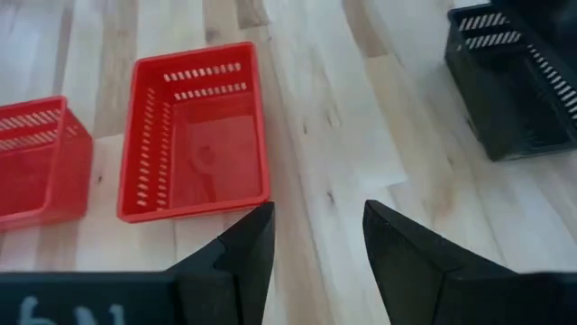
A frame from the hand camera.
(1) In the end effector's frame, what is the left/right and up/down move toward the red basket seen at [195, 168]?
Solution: 103mm left, 48mm down
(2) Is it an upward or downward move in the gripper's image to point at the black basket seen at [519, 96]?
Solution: up
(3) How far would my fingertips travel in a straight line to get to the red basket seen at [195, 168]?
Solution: 206mm
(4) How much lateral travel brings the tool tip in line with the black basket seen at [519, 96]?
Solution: 221mm right
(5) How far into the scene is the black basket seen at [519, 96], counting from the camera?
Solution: 295mm
